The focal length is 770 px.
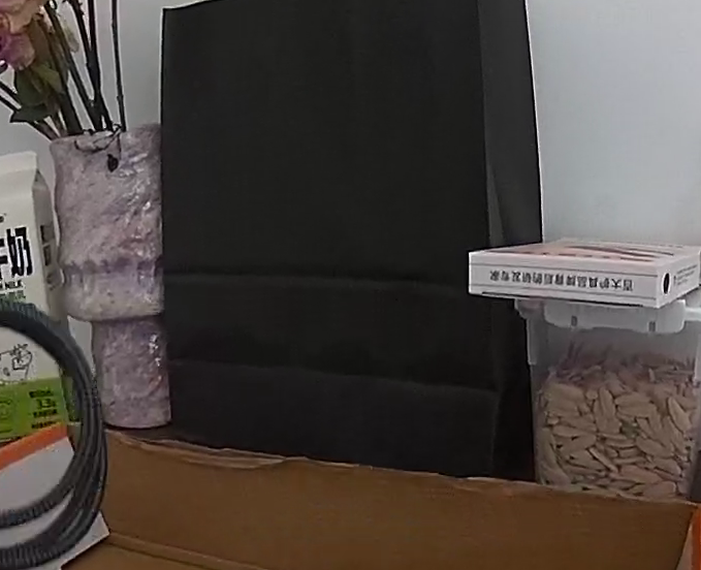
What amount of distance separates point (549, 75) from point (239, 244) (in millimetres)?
245

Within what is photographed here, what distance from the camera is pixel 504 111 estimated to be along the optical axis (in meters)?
0.441

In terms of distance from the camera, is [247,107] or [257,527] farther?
[247,107]

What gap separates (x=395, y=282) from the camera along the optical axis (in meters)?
0.467

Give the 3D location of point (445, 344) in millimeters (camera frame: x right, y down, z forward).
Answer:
(57, 35, 457)

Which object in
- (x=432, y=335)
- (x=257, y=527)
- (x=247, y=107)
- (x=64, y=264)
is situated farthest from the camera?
(x=64, y=264)

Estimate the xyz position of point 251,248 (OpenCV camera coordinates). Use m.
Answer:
(-0.067, -0.025, 0.520)

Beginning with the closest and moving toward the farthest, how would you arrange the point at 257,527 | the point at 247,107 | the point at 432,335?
1. the point at 257,527
2. the point at 432,335
3. the point at 247,107

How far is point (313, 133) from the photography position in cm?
48.6

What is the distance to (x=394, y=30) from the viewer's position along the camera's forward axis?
0.446 metres

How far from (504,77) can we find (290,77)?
13.9cm

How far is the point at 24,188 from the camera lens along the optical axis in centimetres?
57.1

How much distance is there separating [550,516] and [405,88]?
0.267m

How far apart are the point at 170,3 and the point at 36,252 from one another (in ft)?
0.835

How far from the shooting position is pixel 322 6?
475mm

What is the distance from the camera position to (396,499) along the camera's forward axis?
31.5 centimetres

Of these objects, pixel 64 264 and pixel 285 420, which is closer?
pixel 285 420

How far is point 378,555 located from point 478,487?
6.0 cm

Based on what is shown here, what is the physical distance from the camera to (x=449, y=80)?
428 mm

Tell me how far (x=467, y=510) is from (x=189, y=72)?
371mm

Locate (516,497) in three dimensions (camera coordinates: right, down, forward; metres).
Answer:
(0.066, 0.083, 0.291)

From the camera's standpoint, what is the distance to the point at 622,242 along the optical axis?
0.507 metres

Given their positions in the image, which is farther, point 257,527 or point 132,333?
point 132,333
